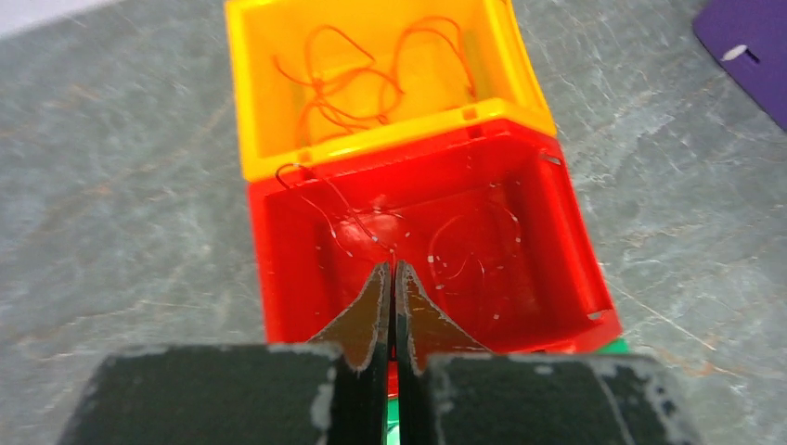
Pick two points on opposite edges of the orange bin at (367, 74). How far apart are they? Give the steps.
True size ≈ 17.9 cm
Opposite edges: (236, 91), (524, 47)
Apparent size = √((524 - 236)² + (91 - 47)²) = 291 px
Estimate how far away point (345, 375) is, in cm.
3.9
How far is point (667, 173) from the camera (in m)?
0.265
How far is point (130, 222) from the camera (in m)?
0.306
